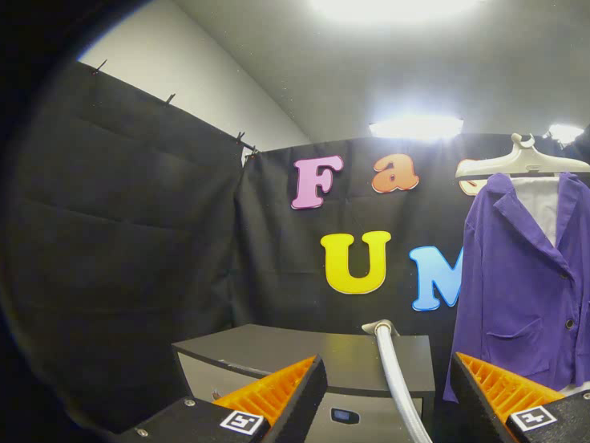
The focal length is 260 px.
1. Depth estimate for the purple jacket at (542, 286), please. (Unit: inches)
Its depth is about 13 in.
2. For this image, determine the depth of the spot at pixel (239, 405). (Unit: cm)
Around 9 cm.
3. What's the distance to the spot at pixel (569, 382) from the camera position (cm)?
Maybe 19 cm.
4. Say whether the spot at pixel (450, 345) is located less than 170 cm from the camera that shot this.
Yes
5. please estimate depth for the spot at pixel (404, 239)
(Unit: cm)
Roughly 100 cm.
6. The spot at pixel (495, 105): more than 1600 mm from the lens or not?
Yes
